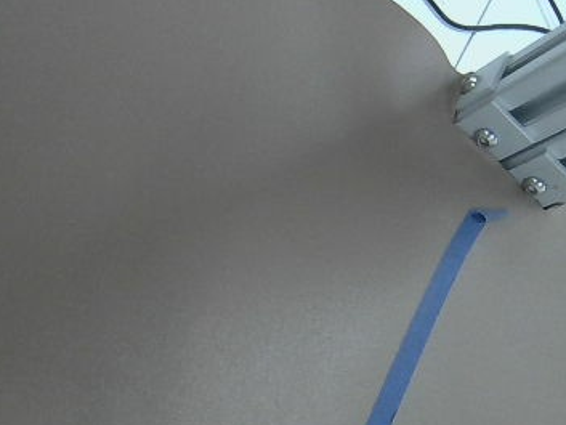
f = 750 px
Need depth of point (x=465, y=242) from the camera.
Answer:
33 cm from the camera.
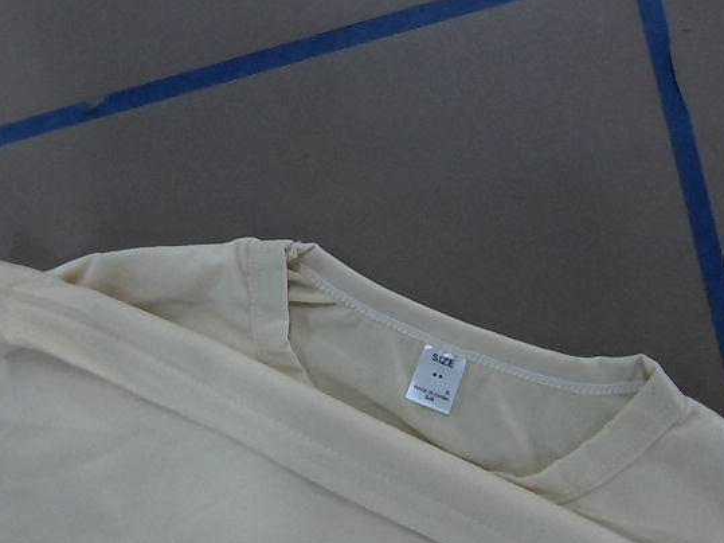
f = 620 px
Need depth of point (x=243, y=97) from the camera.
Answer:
29 cm from the camera.
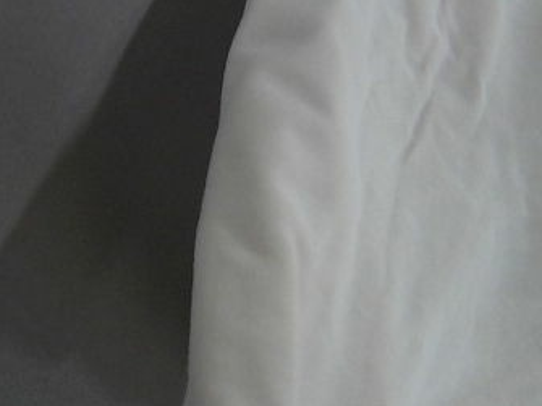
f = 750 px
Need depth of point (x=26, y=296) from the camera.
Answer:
19 cm from the camera.
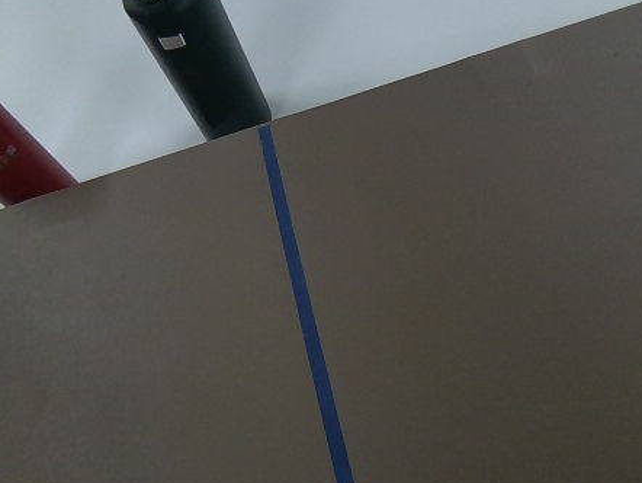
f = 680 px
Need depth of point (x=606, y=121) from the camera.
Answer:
47 cm from the camera.
